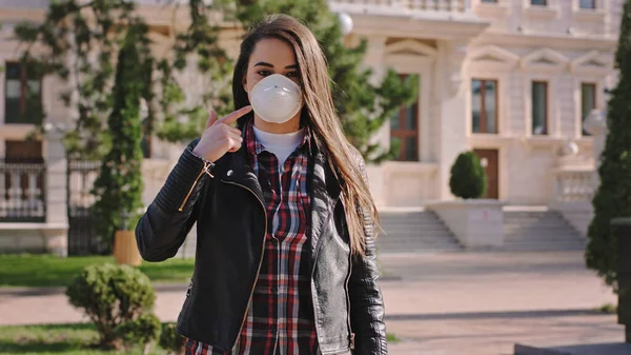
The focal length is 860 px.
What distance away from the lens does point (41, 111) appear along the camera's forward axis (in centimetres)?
1548

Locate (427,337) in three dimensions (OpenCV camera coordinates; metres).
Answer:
(1.17, 1.67, 8.95)

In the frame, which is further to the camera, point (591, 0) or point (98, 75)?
point (591, 0)

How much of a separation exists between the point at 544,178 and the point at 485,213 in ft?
19.2

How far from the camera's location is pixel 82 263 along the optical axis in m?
17.5

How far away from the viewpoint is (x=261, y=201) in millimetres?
2416

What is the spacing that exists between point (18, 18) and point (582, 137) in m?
18.6

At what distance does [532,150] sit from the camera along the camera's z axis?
95.0 ft

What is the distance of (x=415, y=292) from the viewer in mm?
13578

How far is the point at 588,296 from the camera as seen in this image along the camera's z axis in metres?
13.0

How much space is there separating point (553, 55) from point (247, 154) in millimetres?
28210

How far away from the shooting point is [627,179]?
10.9 m

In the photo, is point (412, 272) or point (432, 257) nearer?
point (412, 272)

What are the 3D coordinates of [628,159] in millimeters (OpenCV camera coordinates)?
(3925, -224, 10766)

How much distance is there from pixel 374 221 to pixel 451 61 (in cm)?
2540

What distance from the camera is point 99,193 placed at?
18.6 meters

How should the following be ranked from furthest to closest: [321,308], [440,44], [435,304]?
[440,44] > [435,304] > [321,308]

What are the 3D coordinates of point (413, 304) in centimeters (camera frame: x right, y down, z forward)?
(137, 177, 1194)

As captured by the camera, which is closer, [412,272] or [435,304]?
[435,304]

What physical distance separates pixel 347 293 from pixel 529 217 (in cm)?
2463

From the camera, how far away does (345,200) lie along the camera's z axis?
261 centimetres

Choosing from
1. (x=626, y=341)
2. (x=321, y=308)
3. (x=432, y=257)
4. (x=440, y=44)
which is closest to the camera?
(x=321, y=308)

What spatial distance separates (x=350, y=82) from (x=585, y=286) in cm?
529
